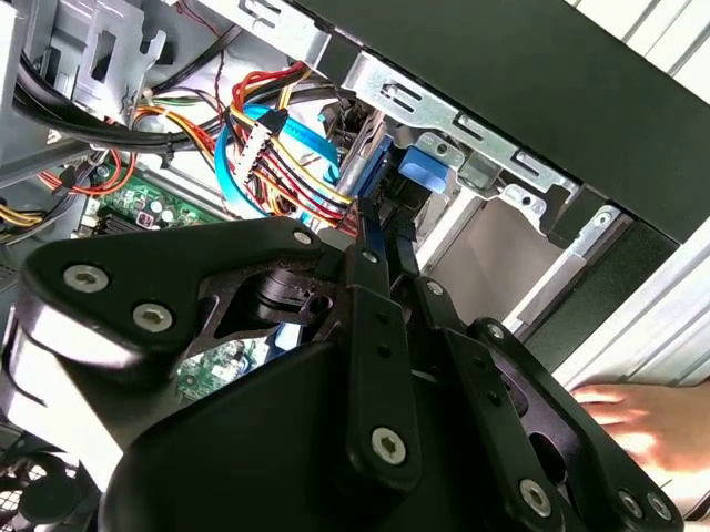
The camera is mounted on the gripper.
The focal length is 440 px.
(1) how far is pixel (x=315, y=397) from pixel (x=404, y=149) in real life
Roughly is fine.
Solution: Approximately 11 cm
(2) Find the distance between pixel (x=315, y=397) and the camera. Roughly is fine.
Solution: Approximately 8 cm
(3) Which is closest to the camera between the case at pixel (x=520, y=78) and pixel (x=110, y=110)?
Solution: The case at pixel (x=520, y=78)
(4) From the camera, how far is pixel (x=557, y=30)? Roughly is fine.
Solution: Approximately 12 cm
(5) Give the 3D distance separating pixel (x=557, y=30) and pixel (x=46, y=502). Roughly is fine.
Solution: Approximately 42 cm
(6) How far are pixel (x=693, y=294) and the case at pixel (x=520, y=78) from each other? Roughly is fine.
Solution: Approximately 32 cm
